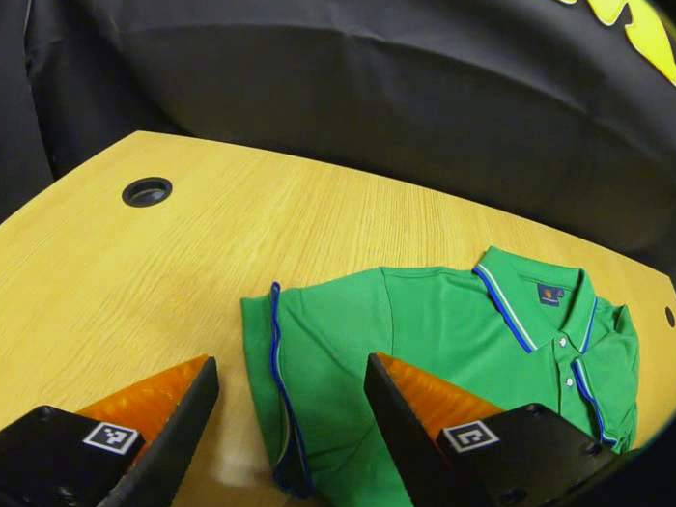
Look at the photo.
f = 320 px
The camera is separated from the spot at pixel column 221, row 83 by 30 centimetres.
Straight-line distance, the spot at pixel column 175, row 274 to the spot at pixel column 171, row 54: 32 centimetres.
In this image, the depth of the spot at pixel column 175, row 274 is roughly 20 centimetres.
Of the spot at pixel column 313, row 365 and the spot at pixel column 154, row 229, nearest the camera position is the spot at pixel column 313, row 365.
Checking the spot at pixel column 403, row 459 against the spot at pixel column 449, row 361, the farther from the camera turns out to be the spot at pixel column 449, row 361.
